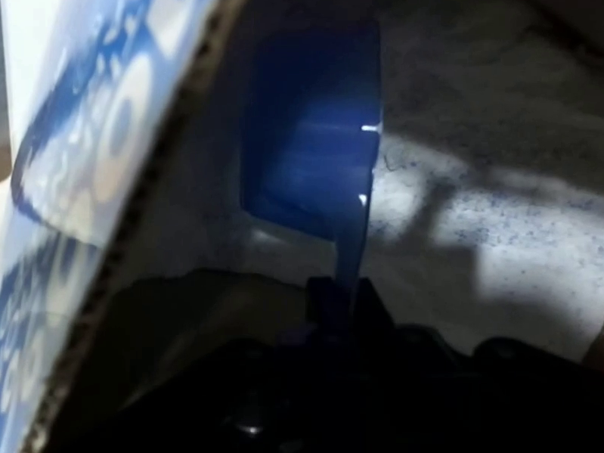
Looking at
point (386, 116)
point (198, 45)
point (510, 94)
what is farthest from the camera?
point (386, 116)

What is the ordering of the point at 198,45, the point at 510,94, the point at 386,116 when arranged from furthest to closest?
the point at 386,116 > the point at 510,94 > the point at 198,45

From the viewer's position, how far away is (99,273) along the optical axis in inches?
2.75

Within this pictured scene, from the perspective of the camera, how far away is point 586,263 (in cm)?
30.4

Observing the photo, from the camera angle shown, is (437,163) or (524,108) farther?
(437,163)

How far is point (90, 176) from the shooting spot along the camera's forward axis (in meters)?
0.089

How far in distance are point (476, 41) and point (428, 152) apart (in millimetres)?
80

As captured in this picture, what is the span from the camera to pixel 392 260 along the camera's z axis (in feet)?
1.040

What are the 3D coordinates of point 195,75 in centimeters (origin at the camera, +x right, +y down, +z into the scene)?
(-1.2, -1.7, 6.1)

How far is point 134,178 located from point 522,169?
10.16 inches

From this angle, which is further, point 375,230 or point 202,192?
point 375,230

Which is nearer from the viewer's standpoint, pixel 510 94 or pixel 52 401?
pixel 52 401

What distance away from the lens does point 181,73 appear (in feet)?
0.201

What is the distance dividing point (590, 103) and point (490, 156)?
5.3 cm

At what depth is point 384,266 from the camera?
319 millimetres

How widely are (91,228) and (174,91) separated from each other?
2.8 centimetres

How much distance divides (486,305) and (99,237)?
27.9 centimetres

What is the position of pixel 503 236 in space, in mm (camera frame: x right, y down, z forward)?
(105, 5, 306)

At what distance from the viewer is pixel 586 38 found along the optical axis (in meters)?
0.212

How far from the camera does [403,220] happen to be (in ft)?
1.013

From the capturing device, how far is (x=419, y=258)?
0.315 meters

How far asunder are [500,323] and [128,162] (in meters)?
0.286

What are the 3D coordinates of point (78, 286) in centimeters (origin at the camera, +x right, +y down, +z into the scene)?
(-3.1, 0.8, 7.4)
